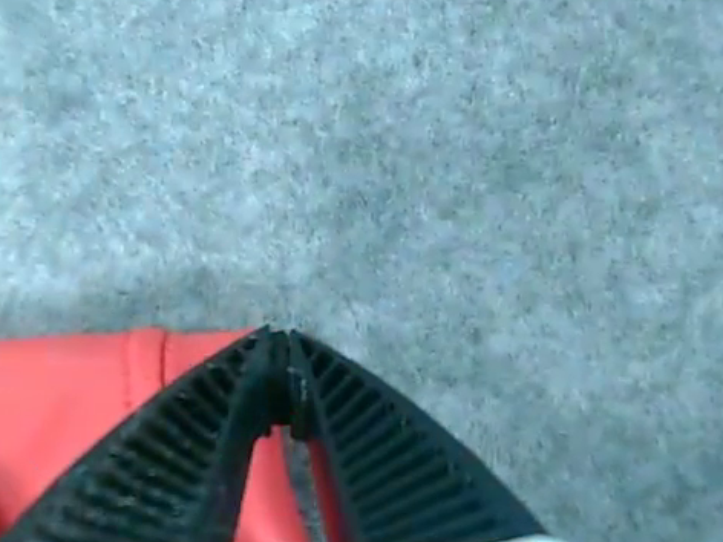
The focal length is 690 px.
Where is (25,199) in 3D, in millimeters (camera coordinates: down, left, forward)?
(-15, 69, 140)

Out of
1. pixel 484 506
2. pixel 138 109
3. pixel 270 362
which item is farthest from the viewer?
pixel 138 109

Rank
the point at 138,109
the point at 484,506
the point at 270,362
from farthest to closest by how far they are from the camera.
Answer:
the point at 138,109 > the point at 270,362 > the point at 484,506

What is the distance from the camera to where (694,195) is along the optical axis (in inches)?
5.85

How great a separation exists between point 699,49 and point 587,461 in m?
0.089

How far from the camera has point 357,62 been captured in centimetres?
14.2

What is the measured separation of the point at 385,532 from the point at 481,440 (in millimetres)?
68

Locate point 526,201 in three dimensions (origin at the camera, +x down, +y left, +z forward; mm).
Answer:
(-14, -34, 146)

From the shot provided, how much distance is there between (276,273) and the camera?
0.474ft

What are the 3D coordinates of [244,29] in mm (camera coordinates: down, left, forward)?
(-49, 24, 141)

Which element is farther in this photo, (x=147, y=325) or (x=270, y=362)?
(x=147, y=325)

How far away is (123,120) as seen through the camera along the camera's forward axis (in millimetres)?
140

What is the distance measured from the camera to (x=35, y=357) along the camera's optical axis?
4.91 inches

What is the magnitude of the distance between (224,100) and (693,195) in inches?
3.90

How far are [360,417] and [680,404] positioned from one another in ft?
0.268

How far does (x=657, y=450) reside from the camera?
15.2cm

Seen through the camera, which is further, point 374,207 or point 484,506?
point 374,207

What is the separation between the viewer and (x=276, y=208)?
14.3cm

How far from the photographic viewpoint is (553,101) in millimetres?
145

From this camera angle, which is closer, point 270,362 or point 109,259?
point 270,362

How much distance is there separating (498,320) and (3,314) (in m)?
0.103

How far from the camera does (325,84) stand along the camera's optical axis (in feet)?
0.466
